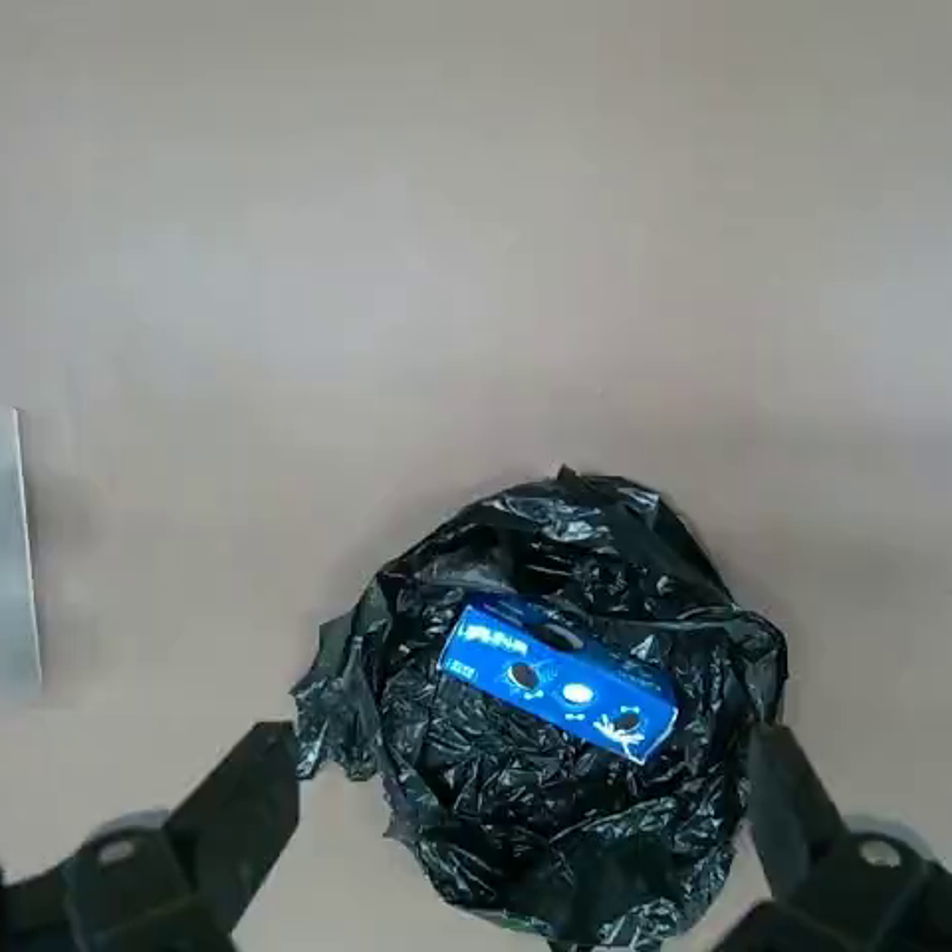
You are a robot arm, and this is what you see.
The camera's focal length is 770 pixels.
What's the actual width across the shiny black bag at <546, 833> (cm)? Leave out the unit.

35.1

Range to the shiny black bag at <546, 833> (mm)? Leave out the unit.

636

